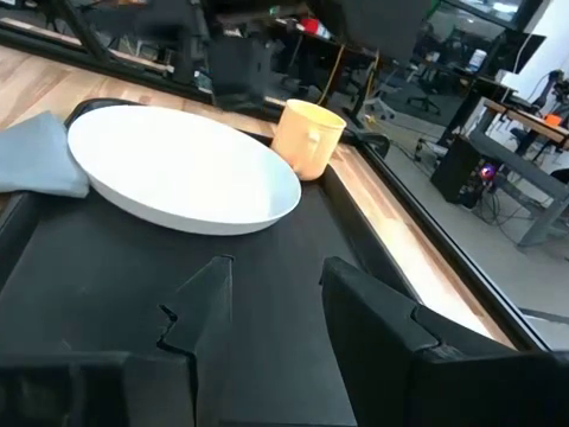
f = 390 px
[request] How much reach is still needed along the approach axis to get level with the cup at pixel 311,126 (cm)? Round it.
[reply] Still 42 cm.
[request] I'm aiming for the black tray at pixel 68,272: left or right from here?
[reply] For the black tray at pixel 68,272, it's left.
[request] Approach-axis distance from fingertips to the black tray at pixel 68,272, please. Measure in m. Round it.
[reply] It's 0.15 m.
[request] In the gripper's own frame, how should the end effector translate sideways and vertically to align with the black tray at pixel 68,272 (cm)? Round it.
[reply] Move the gripper 14 cm to the left and 8 cm down.
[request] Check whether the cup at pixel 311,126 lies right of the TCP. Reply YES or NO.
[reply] YES
